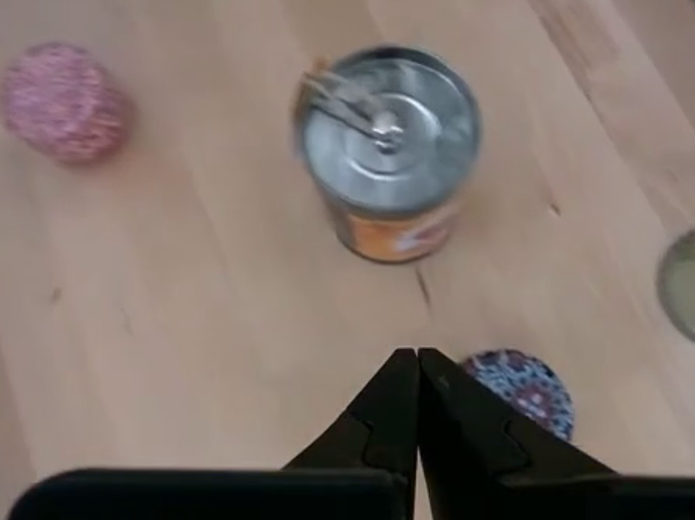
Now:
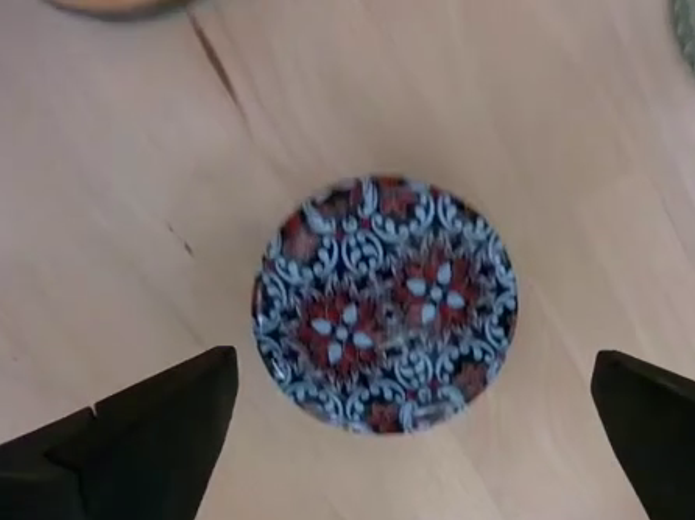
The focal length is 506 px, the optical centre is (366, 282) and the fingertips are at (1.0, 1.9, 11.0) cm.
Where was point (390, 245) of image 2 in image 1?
[511, 380]
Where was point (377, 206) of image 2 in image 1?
[508, 362]
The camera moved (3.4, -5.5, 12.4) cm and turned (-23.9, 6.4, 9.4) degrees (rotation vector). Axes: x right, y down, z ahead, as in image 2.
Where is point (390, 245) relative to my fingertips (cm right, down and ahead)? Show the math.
Match in image 1: (511, 380)
Lens distortion: small
With the camera's turn undone = (511, 380) rotated by (23.9, -6.4, -9.4) degrees = (449, 146)
Shift in y = 146 - 245 = -99 px
Pixels from centre = 146 - 282 = -136 px
Depth = (focal length * move down - pixels from centre * move ahead) / shift = (506 * (-5.5) - (-136) * 12.4) / (-99) = (-2783 - (-1686.4)) / (-99) = -1096.6 / (-99) = 11.1 cm
Right of the camera = (x - centre x) * depth / focal length = (390 - 366) * 11.1 / 506 = 0.5 cm
Down from the camera = (y - centre y) * depth / focal length = (245 - 282) * 11.1 / 506 = -0.8 cm
Offset = (right, down, depth) - fingertips = (0.5, -0.8, 11.1) - (1.0, 1.9, 11.0) = (-0.5, -2.7, 0.1) cm
Between the fingers? no
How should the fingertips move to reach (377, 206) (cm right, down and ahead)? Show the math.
Match in image 1: (508, 362)
Lens distortion: small
With the camera's turn undone = (508, 362) rotated by (23.9, -6.4, -9.4) degrees = (445, 128)
Shift in y = 128 - 206 = -78 px
Pixels from centre = 128 - 282 = -154 px
Depth = (focal length * move down - pixels from centre * move ahead) / shift = (506 * (-5.5) - (-154) * 12.4) / (-78) = (-2783 - (-1909.6)) / (-78) = -873.4 / (-78) = 11.2 cm
Right of the camera = (x - centre x) * depth / focal length = (377 - 366) * 11.2 / 506 = 0.2 cm
Down from the camera = (y - centre y) * depth / focal length = (206 - 282) * 11.2 / 506 = -1.7 cm
Offset = (right, down, depth) - fingertips = (0.2, -1.7, 11.2) - (1.0, 1.9, 11.0) = (-0.8, -3.6, 0.2) cm
Between the fingers? no
